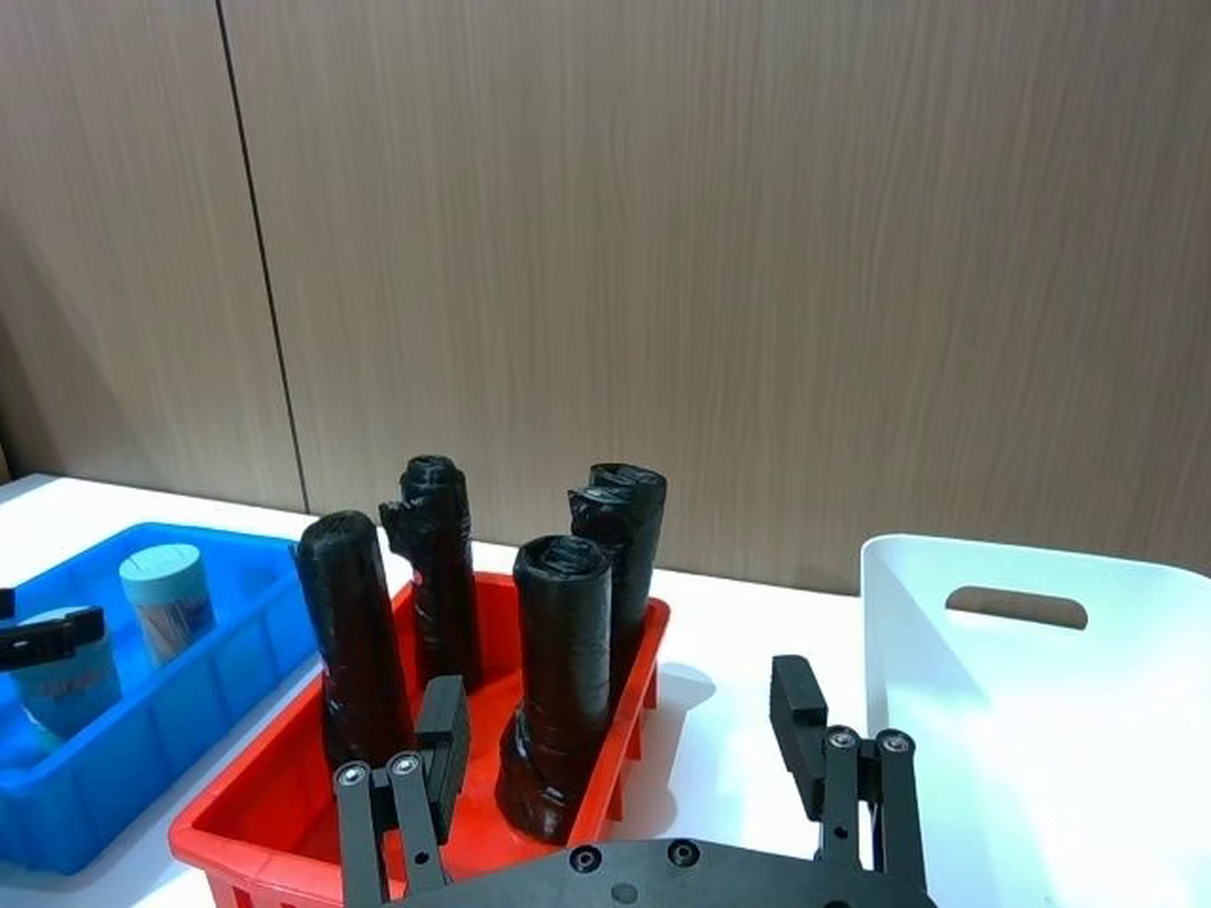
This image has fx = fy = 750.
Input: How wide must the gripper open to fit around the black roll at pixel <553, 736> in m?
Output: 0.040 m
